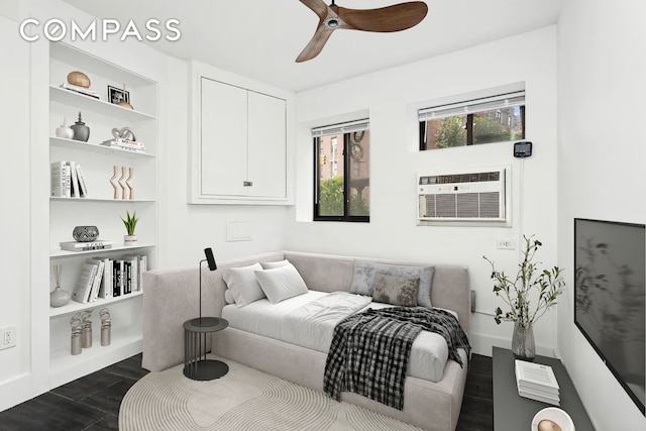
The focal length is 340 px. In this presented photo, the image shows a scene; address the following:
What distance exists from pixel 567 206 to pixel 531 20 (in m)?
1.45

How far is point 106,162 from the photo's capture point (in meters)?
2.98

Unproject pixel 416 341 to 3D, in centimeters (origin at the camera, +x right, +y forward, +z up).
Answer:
(57, 209, -77)

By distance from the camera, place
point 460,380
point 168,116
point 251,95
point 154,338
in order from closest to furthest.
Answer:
1. point 460,380
2. point 154,338
3. point 168,116
4. point 251,95

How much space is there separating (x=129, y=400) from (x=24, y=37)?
242cm

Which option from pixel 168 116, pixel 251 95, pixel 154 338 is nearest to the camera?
pixel 154 338

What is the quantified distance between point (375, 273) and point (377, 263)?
0.35 ft

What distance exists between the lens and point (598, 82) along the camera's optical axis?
5.14 ft

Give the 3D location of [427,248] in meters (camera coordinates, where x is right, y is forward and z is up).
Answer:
(0.98, 3.22, -0.31)

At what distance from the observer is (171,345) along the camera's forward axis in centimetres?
268

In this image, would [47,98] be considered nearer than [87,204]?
Yes

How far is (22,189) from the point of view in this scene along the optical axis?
2217 millimetres

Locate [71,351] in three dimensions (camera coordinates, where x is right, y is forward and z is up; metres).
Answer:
(-1.92, 2.62, -1.04)

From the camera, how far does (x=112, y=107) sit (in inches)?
110

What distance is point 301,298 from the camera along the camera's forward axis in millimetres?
3092

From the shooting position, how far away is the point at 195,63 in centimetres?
323

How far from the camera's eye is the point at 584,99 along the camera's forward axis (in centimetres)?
180

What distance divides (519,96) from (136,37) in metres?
3.22

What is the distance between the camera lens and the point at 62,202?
107 inches

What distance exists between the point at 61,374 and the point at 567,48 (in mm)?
4070

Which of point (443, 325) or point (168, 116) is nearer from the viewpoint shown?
point (443, 325)

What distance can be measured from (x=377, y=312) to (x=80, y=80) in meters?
2.83

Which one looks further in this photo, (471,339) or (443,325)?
(471,339)
